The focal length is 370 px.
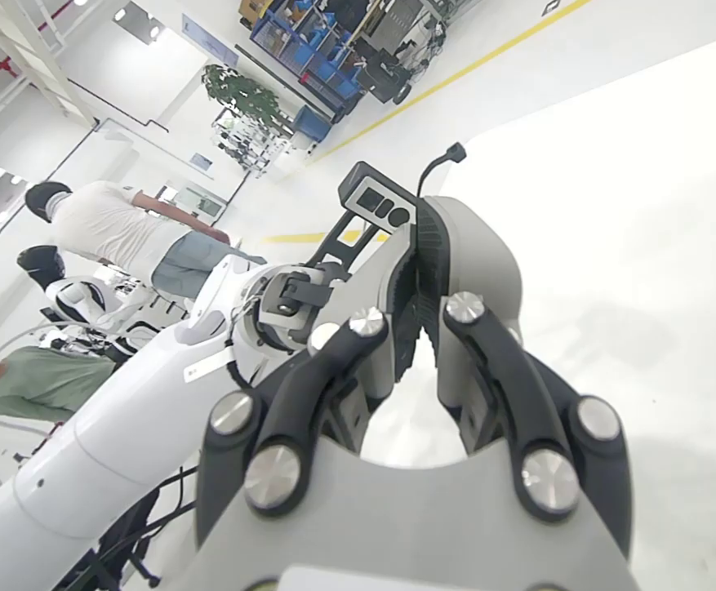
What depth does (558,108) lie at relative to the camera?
449 mm

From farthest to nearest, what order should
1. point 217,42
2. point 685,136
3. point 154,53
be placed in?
point 154,53, point 217,42, point 685,136

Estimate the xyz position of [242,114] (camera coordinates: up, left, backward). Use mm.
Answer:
(2733, 1724, -5318)

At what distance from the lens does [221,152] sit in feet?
20.46

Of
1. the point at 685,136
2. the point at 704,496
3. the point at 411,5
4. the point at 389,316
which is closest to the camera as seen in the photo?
the point at 389,316

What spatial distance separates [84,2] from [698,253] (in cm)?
821.7

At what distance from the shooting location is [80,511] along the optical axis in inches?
13.31

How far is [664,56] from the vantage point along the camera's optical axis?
3.354 feet

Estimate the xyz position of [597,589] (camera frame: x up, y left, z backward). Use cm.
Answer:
(-3.7, -3.2, -5.2)

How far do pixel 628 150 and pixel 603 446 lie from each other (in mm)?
401

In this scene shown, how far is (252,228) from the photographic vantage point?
533.2 centimetres

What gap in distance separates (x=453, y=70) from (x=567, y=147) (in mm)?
2787

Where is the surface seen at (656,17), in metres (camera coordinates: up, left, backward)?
(1.129, -1.223, -1.124)

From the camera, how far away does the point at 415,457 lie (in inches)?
16.02

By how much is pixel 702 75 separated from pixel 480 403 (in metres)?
0.46

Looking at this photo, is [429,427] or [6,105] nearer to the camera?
[429,427]

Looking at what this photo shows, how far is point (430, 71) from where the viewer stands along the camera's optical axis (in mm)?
3018

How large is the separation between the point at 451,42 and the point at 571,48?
1.89 metres

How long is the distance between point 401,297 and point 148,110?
7500 millimetres

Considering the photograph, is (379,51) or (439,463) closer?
(439,463)

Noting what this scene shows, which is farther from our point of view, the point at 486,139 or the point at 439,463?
the point at 486,139

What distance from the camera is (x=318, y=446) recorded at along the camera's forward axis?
0.07 m

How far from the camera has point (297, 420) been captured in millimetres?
74
